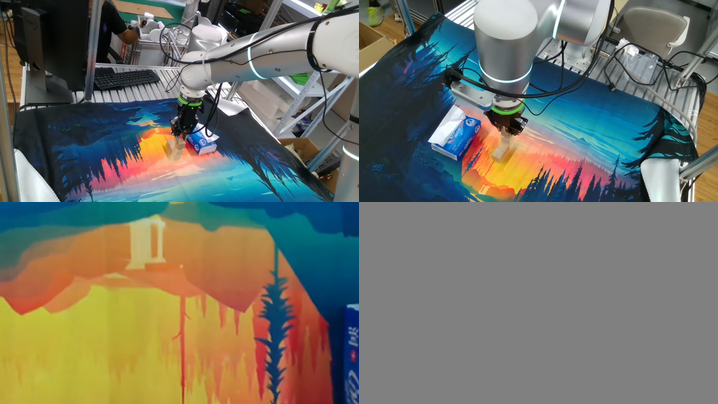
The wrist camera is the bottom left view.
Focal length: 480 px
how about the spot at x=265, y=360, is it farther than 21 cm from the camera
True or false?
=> true
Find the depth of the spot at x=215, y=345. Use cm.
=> about 29.5 cm
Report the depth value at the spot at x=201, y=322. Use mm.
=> about 294 mm
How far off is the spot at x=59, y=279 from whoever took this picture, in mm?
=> about 286 mm
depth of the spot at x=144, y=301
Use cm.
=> about 29.0 cm
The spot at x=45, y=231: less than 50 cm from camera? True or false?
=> true
